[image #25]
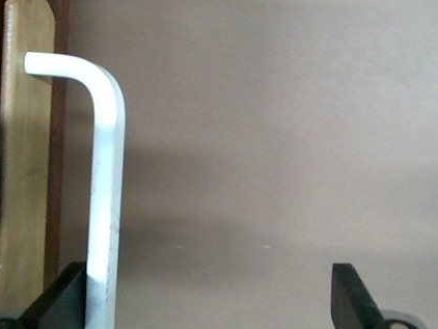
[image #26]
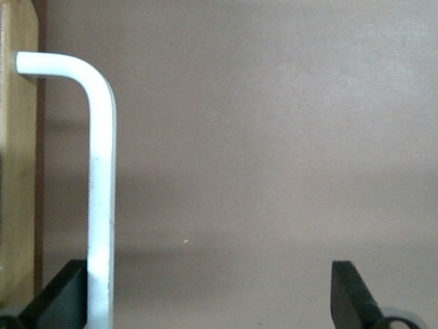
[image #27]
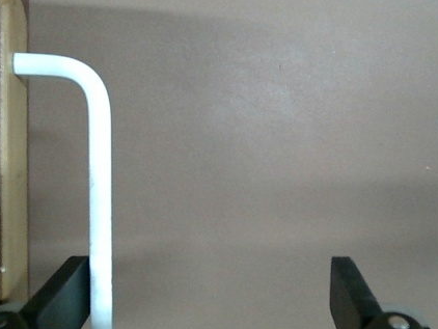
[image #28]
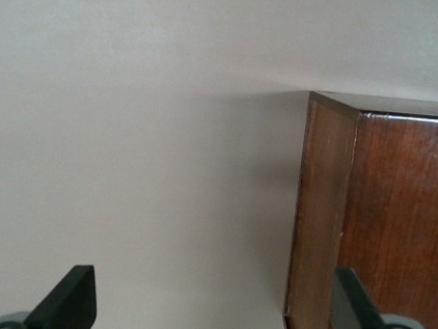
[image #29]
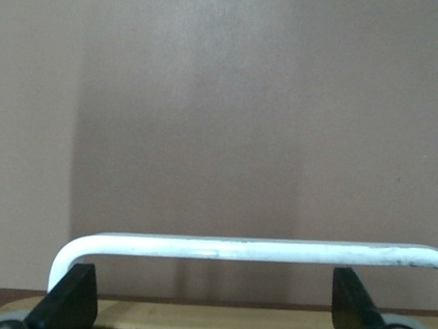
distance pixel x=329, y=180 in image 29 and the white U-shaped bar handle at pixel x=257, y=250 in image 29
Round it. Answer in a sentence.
A string stretched from pixel x=329, y=180 in image 29 to the white U-shaped bar handle at pixel x=257, y=250 in image 29 would measure 15 cm.
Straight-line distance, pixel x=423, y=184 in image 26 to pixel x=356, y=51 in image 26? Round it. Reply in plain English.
Straight-line distance, pixel x=423, y=184 in image 26 to pixel x=356, y=51 in image 26: 11 cm.
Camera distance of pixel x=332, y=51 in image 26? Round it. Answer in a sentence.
The estimated depth of pixel x=332, y=51 in image 26 from the camera is 28 cm.
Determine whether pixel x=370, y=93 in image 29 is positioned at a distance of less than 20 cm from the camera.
No.
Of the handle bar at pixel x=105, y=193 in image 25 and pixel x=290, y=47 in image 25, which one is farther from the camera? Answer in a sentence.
Of the pair pixel x=290, y=47 in image 25 and the handle bar at pixel x=105, y=193 in image 25, the one farther out is pixel x=290, y=47 in image 25.
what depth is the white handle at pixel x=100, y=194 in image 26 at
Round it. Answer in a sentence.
The distance from the camera to the white handle at pixel x=100, y=194 in image 26 is 14 cm.
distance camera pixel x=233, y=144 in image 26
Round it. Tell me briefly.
Pixel x=233, y=144 in image 26 sits 29 cm from the camera.
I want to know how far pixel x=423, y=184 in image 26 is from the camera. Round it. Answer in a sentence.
Relative to the camera, pixel x=423, y=184 in image 26 sits at a depth of 29 cm.
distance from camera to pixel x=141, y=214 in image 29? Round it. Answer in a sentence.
The distance between the lens and pixel x=141, y=214 in image 29 is 32 cm.
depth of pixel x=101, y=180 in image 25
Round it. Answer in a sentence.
Judging by eye, pixel x=101, y=180 in image 25 is 14 cm from the camera.
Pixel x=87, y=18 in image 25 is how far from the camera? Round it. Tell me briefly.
The scene depth at pixel x=87, y=18 in image 25 is 28 cm.
